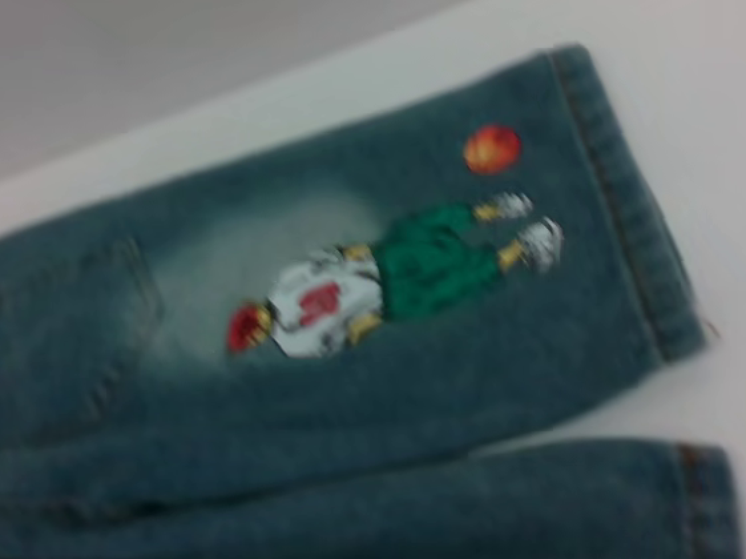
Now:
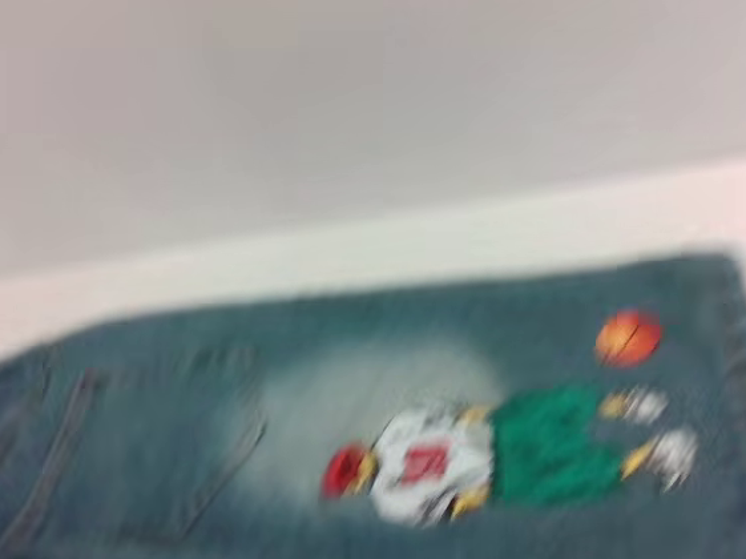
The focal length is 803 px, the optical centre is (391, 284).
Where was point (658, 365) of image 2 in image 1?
[522, 165]
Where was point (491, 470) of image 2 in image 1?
[380, 294]
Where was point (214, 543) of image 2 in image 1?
[131, 421]
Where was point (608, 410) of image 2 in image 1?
[480, 216]
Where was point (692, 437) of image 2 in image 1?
[558, 221]
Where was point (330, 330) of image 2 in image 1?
[210, 204]
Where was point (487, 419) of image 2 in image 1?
[370, 252]
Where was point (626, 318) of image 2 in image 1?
[488, 130]
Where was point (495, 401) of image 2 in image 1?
[376, 234]
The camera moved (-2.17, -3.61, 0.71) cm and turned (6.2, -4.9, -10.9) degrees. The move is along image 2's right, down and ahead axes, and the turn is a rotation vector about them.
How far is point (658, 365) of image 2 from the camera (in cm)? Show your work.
In image 1: (522, 165)
Lens distortion: small
Without the rotation = (522, 165) rotated by (-6.2, 4.9, 10.9) degrees = (604, 285)
Disparity in y = 285 - 365 = -80 px
Pixels from centre = 285 - 284 = 1 px
Depth = (focal length · move down - pixels from centre · move ahead) / disparity = (803 · (-3.61) - 1 · 0.71) / (-80) = (-2898.83 - 0.71) / (-80) = -2899.54 / (-80) = 36.2 cm
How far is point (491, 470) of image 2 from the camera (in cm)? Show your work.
In image 1: (380, 294)
Lens distortion: small
Without the rotation = (380, 294) rotated by (-6.2, 4.9, 10.9) degrees = (439, 385)
Disparity in y = 385 - 470 = -85 px
Pixels from centre = 385 - 284 = 101 px
Depth = (focal length · move down - pixels from centre · move ahead) / disparity = (803 · (-3.61) - 101 · 0.71) / (-85) = (-2898.83 - 71.71) / (-85) = -2970.54 / (-85) = 34.9 cm
